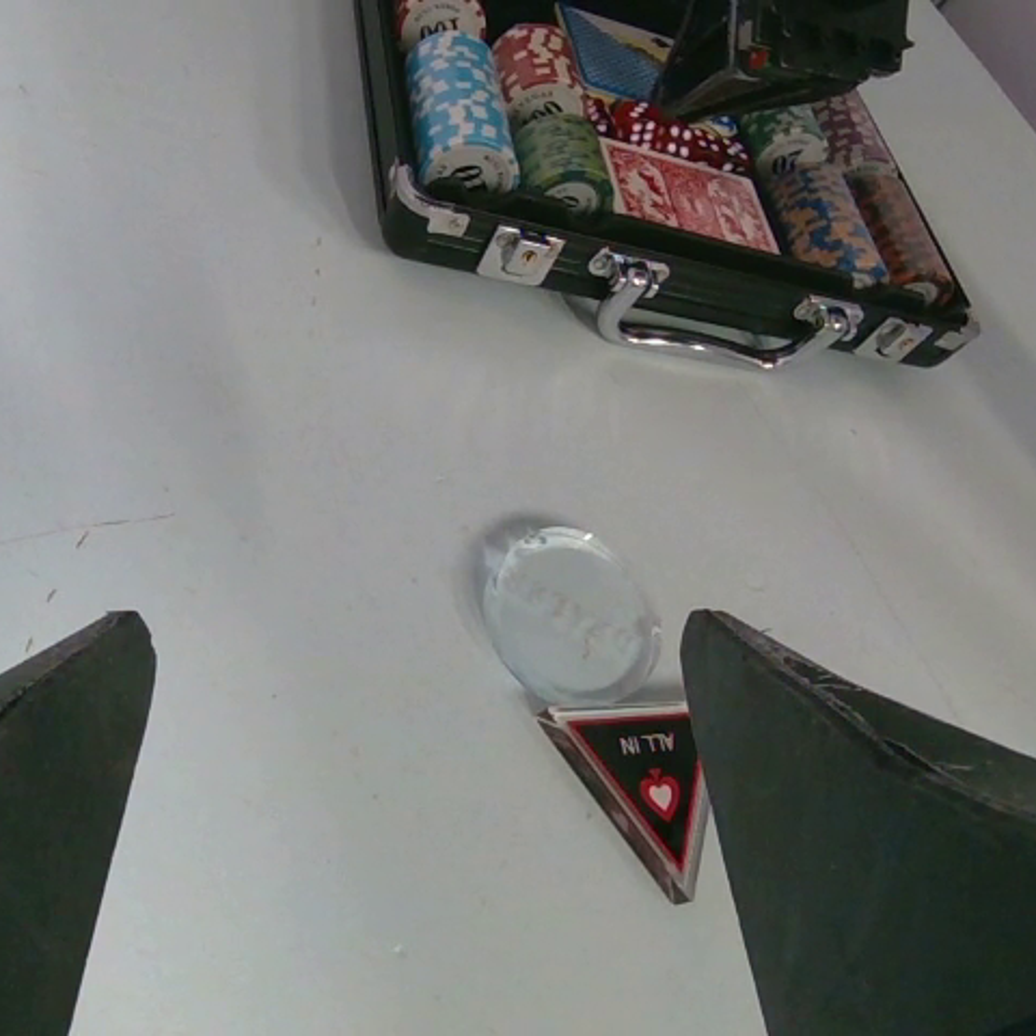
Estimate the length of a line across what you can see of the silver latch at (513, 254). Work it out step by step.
True size: about 2.7 cm
Endpoints: (486, 248), (553, 264)
Apparent size = sqrt((553 - 486)^2 + (264 - 248)^2) = 69 px
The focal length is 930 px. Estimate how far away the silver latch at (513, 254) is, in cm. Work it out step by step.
Distance from the camera = focal length * true size / apparent size = 930 * 2.7 / 69 = 36.4 cm
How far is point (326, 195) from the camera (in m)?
0.375
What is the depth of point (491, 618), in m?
0.305
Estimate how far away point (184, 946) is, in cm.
22.8
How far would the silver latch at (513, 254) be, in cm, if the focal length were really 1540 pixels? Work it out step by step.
Distance from the camera = focal length * true size / apparent size = 1540 * 2.7 / 69 = 60.3 cm
